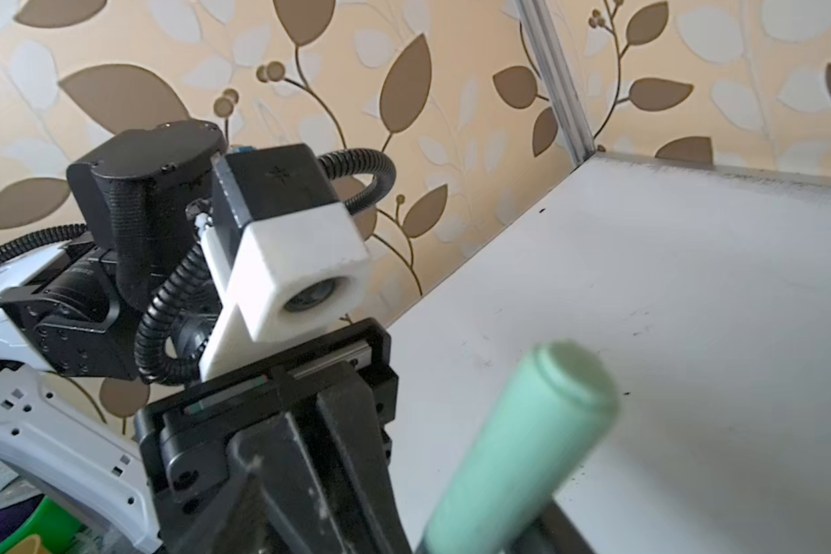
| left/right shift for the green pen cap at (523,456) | 2 centimeters to the right. |
